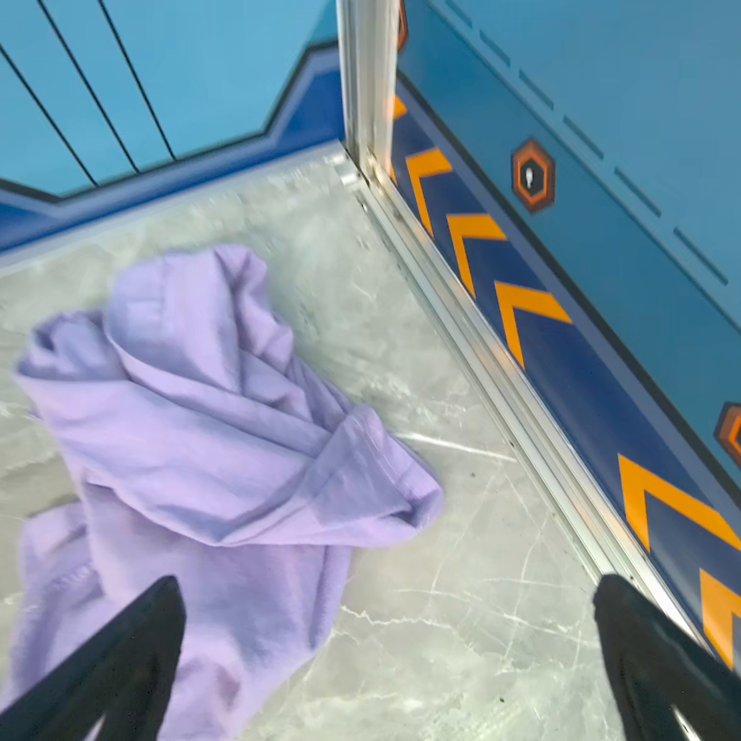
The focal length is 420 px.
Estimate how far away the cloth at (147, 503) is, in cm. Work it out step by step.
Real size: about 24.6 cm
Endpoints: (27, 351), (286, 678)
Apparent size = sqrt((286 - 27)^2 + (678 - 351)^2) = 417 px
Distance from the camera = focal length * real size / apparent size = 420 * 24.6 / 417 = 24.8 cm
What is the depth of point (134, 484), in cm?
23.2
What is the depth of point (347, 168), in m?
0.429
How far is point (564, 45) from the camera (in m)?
0.226
